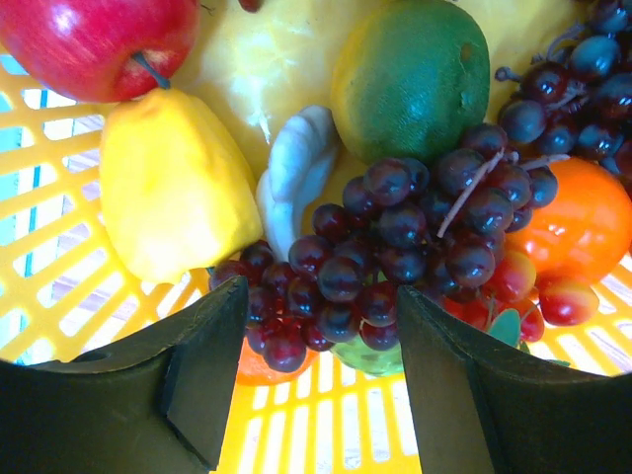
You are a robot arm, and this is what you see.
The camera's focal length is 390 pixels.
Query: I'm checking: point column 307, row 50 further than 430 millimetres from the camera? Yes or no?
Result: no
Query: I'm checking: point column 284, row 173 further than 260 millimetres from the camera? Yes or no?
Result: no
Query: I'm checking: point column 375, row 66 further than 63 millimetres from the camera? Yes or no?
Result: yes
